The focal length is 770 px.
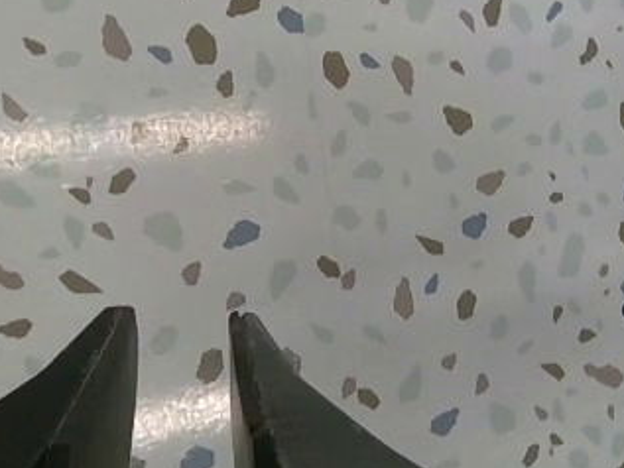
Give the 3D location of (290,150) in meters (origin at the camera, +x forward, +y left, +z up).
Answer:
(0.365, 0.011, 0.040)

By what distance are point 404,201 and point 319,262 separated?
0.058 meters

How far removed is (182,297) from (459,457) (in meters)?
0.172

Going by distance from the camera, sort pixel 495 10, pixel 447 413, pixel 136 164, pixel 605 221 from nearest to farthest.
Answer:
pixel 136 164
pixel 447 413
pixel 495 10
pixel 605 221

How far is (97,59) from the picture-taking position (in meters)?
0.320

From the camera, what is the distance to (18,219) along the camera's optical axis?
0.302 m

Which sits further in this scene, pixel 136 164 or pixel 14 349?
pixel 136 164

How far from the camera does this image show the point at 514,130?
435mm

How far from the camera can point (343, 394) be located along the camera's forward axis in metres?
0.374

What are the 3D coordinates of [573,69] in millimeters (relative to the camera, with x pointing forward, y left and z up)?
(460, -151, 96)

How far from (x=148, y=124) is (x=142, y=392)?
0.380 ft

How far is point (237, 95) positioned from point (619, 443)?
0.980 ft

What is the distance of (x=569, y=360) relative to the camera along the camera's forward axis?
1.468 ft

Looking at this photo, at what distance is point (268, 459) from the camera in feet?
0.265

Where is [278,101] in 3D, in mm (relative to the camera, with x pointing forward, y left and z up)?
(363, 17, 63)

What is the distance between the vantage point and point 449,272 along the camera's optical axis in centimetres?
40.9

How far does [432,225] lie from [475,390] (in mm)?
89

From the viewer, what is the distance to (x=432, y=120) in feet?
1.337

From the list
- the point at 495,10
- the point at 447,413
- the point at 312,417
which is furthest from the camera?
the point at 495,10

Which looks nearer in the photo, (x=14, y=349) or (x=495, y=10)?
(x=14, y=349)

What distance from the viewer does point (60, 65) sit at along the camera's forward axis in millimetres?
312

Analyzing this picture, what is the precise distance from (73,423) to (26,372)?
0.234 metres
